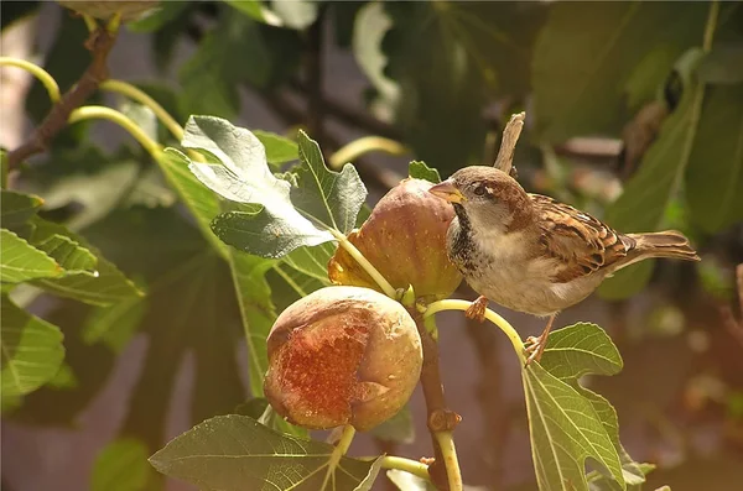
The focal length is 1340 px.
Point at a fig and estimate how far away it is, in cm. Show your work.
Pixel: (342, 359)
Opposite edges: (264, 385), (417, 334)
Size in pixels = √((417 - 264)² + (385 - 334)²) = 161 px
Actual size ≈ 5.0 cm
Depth = focal length · actual size / size in pixels = 1340 · 5.0 / 161 = 41.6 cm
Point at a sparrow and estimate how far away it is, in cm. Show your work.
Pixel: (535, 247)
Opposite edges: (448, 228), (696, 260)
Size in pixels = √((696 - 448)² + (260 - 228)²) = 250 px
Actual size ≈ 8.0 cm
Depth = focal length · actual size / size in pixels = 1340 · 8.0 / 250 = 42.9 cm
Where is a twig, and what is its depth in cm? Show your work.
Pixel: (69, 98)
Opposite edges: (13, 168), (115, 32)
Size in pixels = √((115 - 13)² + (168 - 32)²) = 170 px
Actual size ≈ 7.2 cm
Depth = focal length · actual size / size in pixels = 1340 · 7.2 / 170 = 56.8 cm
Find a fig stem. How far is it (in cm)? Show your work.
Pixel: (488, 315)
Opposite edges: (430, 303), (523, 341)
Size in pixels = √((523 - 430)² + (341 - 303)²) = 100 px
Actual size ≈ 3.4 cm
Depth = focal length · actual size / size in pixels = 1340 · 3.4 / 100 = 45.6 cm
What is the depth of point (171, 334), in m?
0.789
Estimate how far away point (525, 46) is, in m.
0.758
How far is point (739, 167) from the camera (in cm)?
69.1
